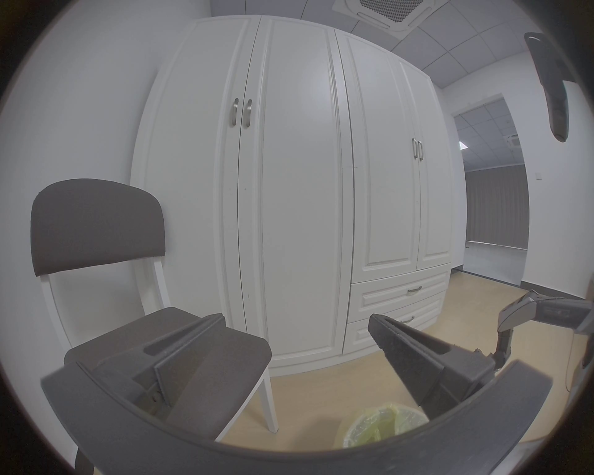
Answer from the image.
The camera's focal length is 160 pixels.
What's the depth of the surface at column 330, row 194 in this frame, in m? 0.531 m
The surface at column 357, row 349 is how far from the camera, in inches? 25.7 in
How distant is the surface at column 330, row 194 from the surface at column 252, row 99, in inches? 17.1 in
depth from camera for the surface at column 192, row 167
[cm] 42.0 cm
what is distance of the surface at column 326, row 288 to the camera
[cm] 56.8 cm
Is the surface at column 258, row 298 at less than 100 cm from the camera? yes
